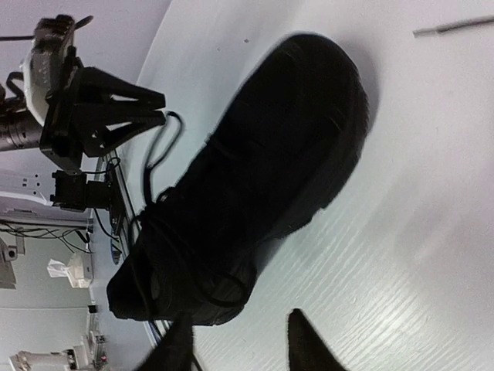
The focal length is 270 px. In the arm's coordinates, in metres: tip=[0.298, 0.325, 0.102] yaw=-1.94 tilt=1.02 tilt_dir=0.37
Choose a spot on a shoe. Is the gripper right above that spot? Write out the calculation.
Shoe: at (262, 178)
Spot straight below the gripper: (355, 283)
Error right in the image ≈ -0.022 m
Error up in the image ≈ 0.065 m
Image right, in the arm's axes = (cos(yaw), sin(yaw)) = (cos(-1.94), sin(-1.94)) = (-0.361, -0.933)
Image up, in the arm's axes = (-sin(yaw), cos(yaw)) = (0.933, -0.361)
Move = error right × image right + error up × image up = -0.022 × (-0.361, -0.933) + 0.065 × (0.933, -0.361) = (0.069, -0.003) m
Goal = tip + move = (0.298, 0.325) + (0.069, -0.003) = (0.367, 0.322) m
Length of the move = √(0.069² + (-0.003)²) = 0.069 m
Lined up (within 0.02 m)? 0.069 ≥ 0.02, so no
